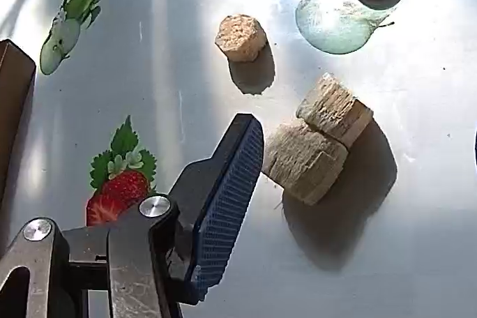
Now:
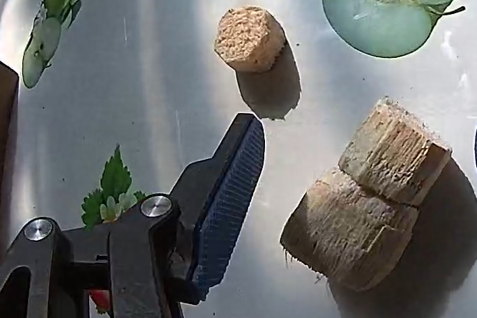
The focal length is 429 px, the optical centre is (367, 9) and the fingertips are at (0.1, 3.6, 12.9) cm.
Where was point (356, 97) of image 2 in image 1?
[313, 80]
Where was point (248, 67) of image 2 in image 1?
[238, 57]
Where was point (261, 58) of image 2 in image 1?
[249, 50]
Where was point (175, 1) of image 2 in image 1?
[183, 10]
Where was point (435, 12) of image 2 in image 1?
[373, 25]
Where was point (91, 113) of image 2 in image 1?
[105, 93]
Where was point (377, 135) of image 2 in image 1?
[321, 92]
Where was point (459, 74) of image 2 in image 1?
[386, 67]
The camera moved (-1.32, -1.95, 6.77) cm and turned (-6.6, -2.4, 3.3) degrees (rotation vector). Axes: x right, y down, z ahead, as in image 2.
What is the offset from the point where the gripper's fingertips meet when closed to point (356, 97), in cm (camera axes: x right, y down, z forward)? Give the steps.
In image 1: (313, 80)
Lens distortion: small
Without the rotation = (313, 80) rotated by (6.6, 2.4, -3.3) degrees = (334, 32)
Parallax in y = 32 - 97 = -65 px
Pixels from centre = 32 - 9 = 23 px
Depth = (focal length · move down - pixels from centre · move ahead) / parallax = (429 · (-1.95) - 23 · 6.77) / (-65) = (-836.55 - 155.71) / (-65) = -992.26 / (-65) = 15.3 cm
Right of the camera = (x - centre x) · depth / focal length = (356 - 367) · 15.3 / 429 = -0.4 cm
Down from the camera = (y - centre y) · depth / focal length = (97 - 9) · 15.3 / 429 = 3.1 cm
From the fingertips = (right, down, depth) - fingertips = (-0.4, 3.1, 15.3) - (0.1, 3.6, 12.9) = (-0.5, -0.5, 2.4) cm
Would closing now pinch that exact spot? no
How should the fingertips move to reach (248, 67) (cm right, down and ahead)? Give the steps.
In image 1: (238, 57)
Lens distortion: small
Without the rotation = (238, 57) rotated by (6.6, 2.4, -3.3) degrees = (260, 14)
Parallax in y = 14 - 67 = -53 px
Pixels from centre = 14 - 9 = 5 px
Depth = (focal length · move down - pixels from centre · move ahead) / parallax = (429 · (-1.95) - 5 · 6.77) / (-53) = (-836.55 - 33.85) / (-53) = -870.4 / (-53) = 16.4 cm
Right of the camera ≈ -4.7 cm
Down from the camera ≈ 2.3 cm
From the fingertips = (right, down, depth) - fingertips = (-4.7, 2.3, 16.4) - (0.1, 3.6, 12.9) = (-4.8, -1.3, 3.5) cm
Would closing now pinch that exact spot? no
